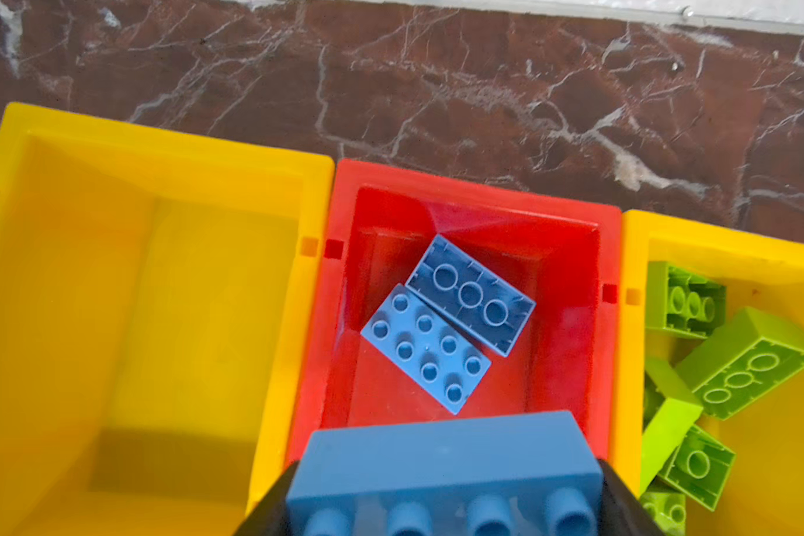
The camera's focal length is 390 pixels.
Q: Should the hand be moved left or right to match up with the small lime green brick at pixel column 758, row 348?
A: right
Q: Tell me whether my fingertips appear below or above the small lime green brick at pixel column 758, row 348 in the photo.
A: below
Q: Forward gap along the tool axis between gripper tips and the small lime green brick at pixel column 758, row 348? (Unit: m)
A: 0.092
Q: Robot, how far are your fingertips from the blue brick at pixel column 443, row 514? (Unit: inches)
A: 0.8
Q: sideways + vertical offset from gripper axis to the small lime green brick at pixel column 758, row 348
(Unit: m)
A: 0.154 to the right and 0.035 down
